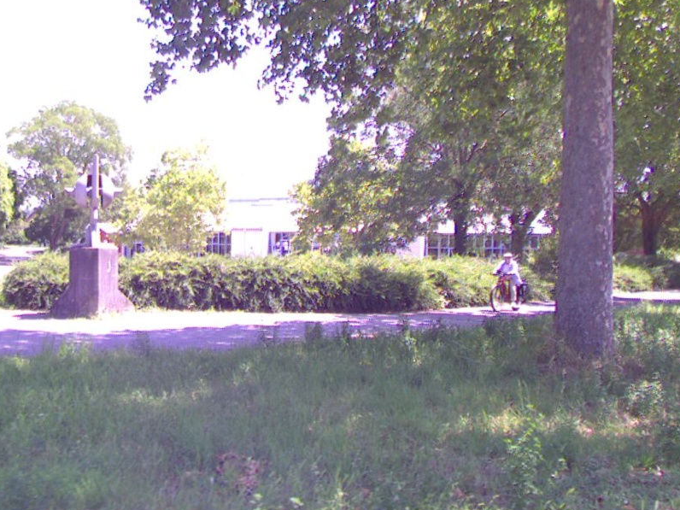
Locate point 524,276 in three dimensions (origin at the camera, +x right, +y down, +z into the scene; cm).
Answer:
(469, 54, 2393)

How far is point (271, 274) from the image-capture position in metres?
20.0

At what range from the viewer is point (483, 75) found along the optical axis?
49.1 ft

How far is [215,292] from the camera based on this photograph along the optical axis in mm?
19690

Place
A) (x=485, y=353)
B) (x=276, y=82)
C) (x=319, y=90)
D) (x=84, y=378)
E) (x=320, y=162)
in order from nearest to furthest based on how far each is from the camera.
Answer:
(x=84, y=378), (x=485, y=353), (x=276, y=82), (x=319, y=90), (x=320, y=162)

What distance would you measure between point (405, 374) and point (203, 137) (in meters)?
50.9

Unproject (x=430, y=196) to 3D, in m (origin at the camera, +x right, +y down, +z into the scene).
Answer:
(3.33, -2.14, 34.15)

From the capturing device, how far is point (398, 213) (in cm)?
3268

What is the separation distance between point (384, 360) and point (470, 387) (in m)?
2.56

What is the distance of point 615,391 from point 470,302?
15996mm

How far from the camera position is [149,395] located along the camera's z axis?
8.19m

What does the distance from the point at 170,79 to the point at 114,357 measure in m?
3.95

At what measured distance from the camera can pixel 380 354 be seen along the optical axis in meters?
11.0

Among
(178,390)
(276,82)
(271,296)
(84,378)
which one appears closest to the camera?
(178,390)

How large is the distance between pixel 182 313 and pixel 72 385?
9878 mm

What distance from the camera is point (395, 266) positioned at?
22077 mm

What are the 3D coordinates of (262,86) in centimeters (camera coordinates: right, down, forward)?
(-125, -264, 1389)

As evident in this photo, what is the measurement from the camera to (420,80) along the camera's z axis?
17784mm

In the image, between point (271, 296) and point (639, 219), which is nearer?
point (271, 296)

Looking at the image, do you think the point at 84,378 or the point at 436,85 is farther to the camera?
the point at 436,85

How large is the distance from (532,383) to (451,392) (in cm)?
123

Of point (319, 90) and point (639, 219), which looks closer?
point (319, 90)

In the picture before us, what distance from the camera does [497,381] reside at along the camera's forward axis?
9.39 meters
